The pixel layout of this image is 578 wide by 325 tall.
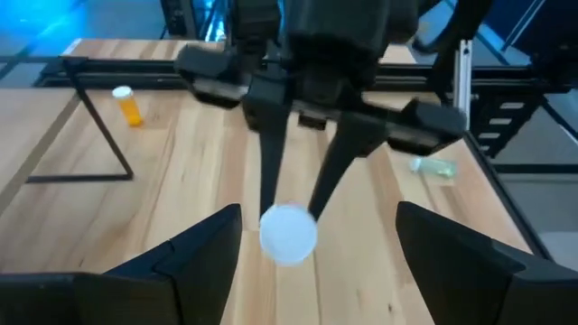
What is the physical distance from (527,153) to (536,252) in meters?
1.768

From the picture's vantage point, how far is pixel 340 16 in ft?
0.425

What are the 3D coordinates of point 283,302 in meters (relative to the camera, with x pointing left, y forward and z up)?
(0.009, 0.311, -0.147)

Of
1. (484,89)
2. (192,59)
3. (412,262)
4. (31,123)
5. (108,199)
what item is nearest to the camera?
(412,262)

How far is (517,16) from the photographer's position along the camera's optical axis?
2.457m

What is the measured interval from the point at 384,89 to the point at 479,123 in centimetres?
24.5

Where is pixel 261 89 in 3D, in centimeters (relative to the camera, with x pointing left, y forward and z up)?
(1.8, 17.7, 4.6)

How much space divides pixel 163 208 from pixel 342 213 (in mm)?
234

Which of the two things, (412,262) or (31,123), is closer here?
(412,262)

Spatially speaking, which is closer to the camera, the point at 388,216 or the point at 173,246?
the point at 173,246

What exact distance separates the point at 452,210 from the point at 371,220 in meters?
0.118

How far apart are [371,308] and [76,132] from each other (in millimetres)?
499

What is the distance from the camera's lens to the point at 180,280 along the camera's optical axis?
0.200 ft

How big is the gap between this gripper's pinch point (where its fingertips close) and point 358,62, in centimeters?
8.8

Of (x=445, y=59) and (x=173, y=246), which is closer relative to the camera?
(x=173, y=246)

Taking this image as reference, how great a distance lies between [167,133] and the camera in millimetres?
470

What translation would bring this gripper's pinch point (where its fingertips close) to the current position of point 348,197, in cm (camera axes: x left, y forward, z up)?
(-6.8, 29.6, -2.5)

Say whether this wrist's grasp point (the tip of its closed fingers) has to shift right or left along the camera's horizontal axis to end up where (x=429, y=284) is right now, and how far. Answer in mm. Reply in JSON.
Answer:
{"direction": "right", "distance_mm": 30}

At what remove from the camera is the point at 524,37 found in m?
2.406

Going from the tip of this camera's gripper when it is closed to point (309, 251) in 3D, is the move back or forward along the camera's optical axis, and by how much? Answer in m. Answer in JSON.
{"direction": "forward", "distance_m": 0.023}

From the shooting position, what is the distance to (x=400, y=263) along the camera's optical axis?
13.61 inches

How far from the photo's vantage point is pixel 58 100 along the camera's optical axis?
0.936 feet

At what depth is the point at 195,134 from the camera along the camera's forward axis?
0.472 metres

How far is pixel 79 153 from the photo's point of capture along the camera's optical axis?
0.434m

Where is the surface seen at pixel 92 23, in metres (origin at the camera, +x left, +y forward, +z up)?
(1.668, 2.421, 1.192)

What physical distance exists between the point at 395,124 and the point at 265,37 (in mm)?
373

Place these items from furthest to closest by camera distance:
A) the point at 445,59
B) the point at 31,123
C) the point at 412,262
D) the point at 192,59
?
the point at 445,59
the point at 31,123
the point at 192,59
the point at 412,262
